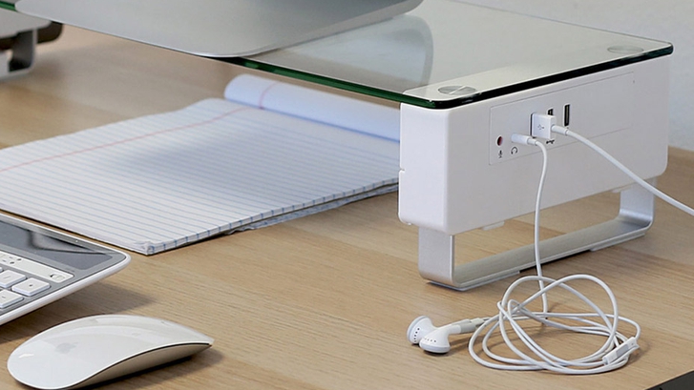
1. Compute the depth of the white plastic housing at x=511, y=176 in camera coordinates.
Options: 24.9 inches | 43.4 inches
43.4 inches
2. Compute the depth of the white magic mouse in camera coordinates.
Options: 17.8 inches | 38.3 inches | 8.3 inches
38.3 inches
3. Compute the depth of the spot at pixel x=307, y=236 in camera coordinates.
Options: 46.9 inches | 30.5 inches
46.9 inches
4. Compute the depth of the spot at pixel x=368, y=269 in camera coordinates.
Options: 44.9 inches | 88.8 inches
44.9 inches
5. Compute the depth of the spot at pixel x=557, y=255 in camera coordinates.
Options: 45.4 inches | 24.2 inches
45.4 inches
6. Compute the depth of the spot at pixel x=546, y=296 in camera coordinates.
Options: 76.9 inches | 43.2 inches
43.2 inches
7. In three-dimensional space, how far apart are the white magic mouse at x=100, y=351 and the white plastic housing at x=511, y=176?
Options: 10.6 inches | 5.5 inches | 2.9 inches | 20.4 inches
10.6 inches
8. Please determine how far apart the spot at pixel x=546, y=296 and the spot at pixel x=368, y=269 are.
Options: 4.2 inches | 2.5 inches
4.2 inches
